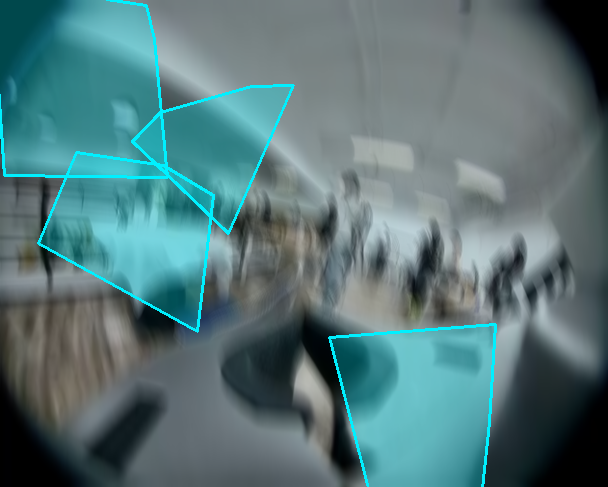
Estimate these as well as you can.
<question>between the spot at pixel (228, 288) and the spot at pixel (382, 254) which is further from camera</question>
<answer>the spot at pixel (382, 254)</answer>
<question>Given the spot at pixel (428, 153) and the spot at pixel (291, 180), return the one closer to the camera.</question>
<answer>the spot at pixel (428, 153)</answer>
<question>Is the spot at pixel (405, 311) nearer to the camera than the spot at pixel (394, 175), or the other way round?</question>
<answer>the spot at pixel (405, 311)</answer>
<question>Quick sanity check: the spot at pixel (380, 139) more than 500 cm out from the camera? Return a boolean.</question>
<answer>false</answer>
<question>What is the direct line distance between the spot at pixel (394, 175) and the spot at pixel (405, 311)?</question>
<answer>around 427 cm</answer>
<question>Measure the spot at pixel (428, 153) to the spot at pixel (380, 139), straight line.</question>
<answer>around 164 cm</answer>
